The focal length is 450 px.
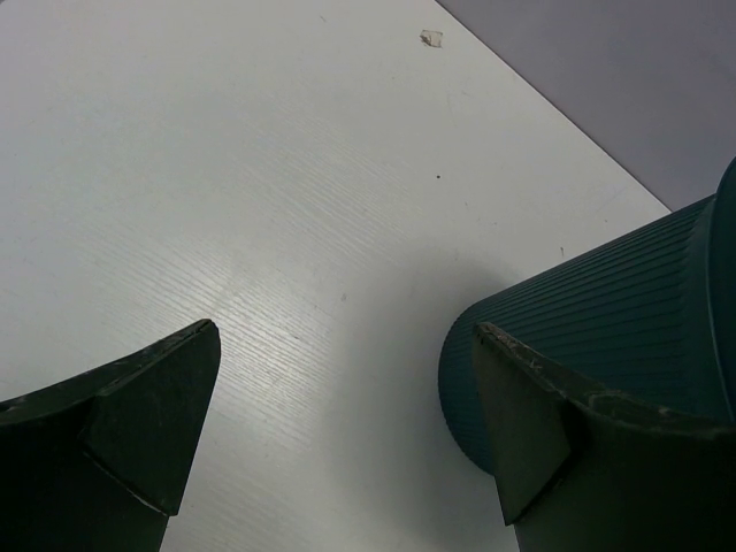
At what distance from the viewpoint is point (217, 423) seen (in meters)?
0.306

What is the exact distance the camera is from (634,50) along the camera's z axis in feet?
1.477

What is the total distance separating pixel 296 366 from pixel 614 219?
42.0 centimetres

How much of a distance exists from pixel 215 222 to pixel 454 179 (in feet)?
0.767

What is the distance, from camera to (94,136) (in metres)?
0.320

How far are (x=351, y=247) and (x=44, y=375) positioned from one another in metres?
0.231

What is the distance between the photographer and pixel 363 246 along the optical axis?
38.5 centimetres

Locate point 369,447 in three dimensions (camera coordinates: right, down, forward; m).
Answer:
(0.008, 0.128, 0.344)

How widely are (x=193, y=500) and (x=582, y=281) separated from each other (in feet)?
0.915

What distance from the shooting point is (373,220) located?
0.395 metres

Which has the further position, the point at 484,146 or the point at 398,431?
the point at 484,146

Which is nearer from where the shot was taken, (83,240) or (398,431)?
(83,240)

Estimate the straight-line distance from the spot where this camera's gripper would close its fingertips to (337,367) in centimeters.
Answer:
20.7

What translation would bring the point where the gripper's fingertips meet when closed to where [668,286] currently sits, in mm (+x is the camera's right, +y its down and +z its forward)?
(143, -14, 50)

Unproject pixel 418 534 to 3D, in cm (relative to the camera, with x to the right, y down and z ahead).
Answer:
(4.5, 19.4, 34.3)

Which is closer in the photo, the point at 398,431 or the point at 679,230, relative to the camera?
the point at 679,230

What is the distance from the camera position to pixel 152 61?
0.351 meters

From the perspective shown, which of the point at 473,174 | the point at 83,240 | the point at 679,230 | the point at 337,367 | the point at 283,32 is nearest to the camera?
the point at 679,230

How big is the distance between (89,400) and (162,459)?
0.035 m

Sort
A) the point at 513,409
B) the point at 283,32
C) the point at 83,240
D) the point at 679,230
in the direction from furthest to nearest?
the point at 283,32
the point at 83,240
the point at 679,230
the point at 513,409

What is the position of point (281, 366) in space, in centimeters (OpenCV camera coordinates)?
(-5.8, 6.3, 33.3)

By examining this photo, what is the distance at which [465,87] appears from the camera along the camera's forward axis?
18.92 inches

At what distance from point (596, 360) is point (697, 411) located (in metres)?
0.056

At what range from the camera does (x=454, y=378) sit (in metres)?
0.359

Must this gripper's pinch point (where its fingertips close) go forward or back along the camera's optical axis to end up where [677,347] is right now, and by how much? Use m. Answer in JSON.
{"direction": "forward", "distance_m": 0.037}

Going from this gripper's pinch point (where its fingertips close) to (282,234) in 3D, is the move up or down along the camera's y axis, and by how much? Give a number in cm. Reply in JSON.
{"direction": "up", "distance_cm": 5.3}

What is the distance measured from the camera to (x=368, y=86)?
42.9cm
